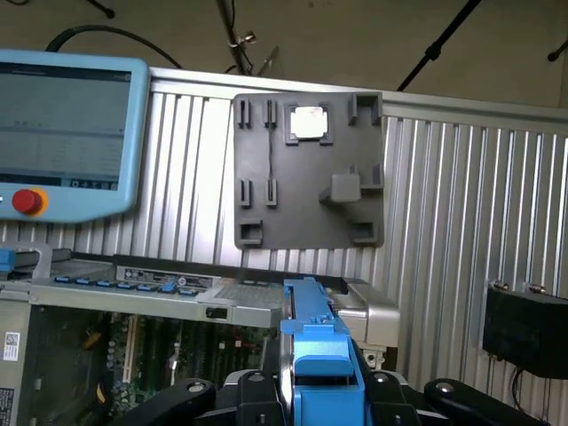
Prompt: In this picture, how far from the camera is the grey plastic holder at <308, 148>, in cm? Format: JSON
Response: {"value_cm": 48.5}

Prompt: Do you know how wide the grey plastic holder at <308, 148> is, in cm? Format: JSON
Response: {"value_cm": 19.8}

